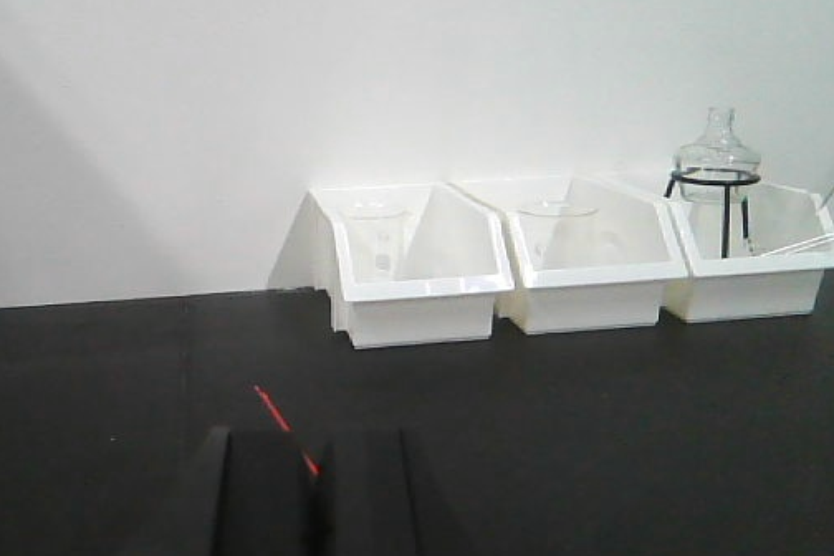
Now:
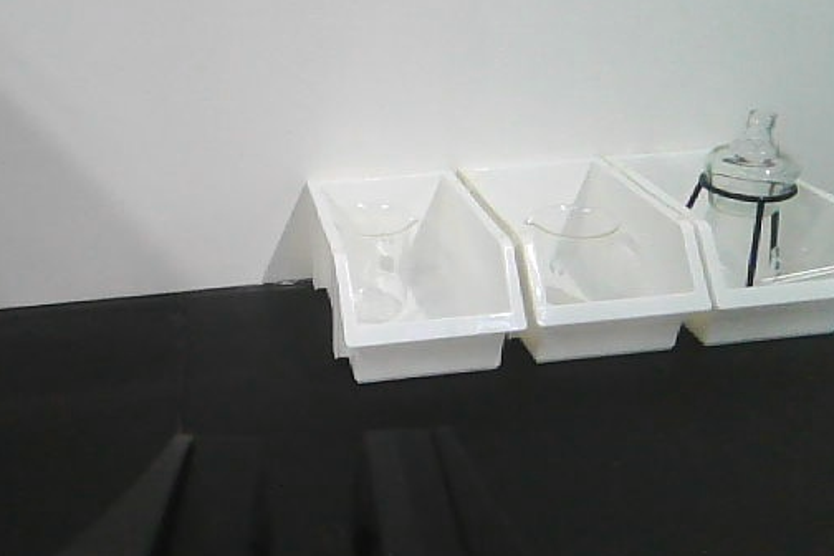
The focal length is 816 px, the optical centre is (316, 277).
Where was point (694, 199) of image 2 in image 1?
[669, 193]
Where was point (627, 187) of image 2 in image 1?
[606, 188]
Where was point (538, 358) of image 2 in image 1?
[527, 330]
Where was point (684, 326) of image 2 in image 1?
[666, 306]
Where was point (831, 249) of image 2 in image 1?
[798, 230]
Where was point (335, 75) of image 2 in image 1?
[334, 88]
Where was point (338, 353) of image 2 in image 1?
[337, 326]
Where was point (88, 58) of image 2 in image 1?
[112, 68]
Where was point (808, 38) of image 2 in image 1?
[763, 65]
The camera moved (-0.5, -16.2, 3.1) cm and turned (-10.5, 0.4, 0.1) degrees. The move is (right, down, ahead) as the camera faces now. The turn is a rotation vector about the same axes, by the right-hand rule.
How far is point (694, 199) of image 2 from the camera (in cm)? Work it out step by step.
Same point in image 1: (669, 193)
Lens distortion: small
Without the rotation = (669, 193) rotated by (10.5, -0.4, -0.1) degrees = (675, 37)
Disparity in y = 37 − 199 = -162 px
Pixels from centre = 37 − 277 = -240 px
Depth = (focal length × move down − pixels from centre × move ahead) / disparity = (816 × (-16.2) − (-240) × 3.1) / (-162) = (-13219.2 − (-744)) / (-162) = -12475.2 / (-162) = 77.0 cm
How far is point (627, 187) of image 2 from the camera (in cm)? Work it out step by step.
Same point in image 1: (606, 188)
Lens distortion: small
Without the rotation = (606, 188) rotated by (10.5, -0.4, -0.1) degrees = (610, 32)
Disparity in y = 32 − 187 = -155 px
Pixels from centre = 32 − 277 = -245 px
Depth = (focal length × move down − pixels from centre × move ahead) / disparity = (816 × (-16.2) − (-245) × 3.1) / (-155) = (-13219.2 − (-759.5)) / (-155) = -12459.7 / (-155) = 80.4 cm
